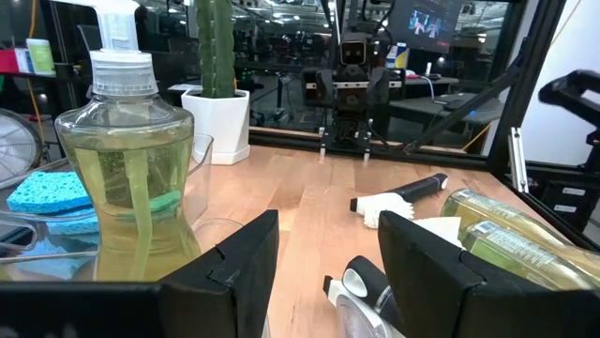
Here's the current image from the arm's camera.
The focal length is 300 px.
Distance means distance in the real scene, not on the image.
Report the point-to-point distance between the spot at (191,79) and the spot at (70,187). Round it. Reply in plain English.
Just about 89 in.
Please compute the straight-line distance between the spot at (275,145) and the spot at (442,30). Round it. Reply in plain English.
Approximately 50 in.
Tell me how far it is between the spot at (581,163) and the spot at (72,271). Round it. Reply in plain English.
About 44 in, straight-line.
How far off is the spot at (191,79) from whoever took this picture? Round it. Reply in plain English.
93 in or so.
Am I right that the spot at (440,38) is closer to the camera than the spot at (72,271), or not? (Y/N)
N.
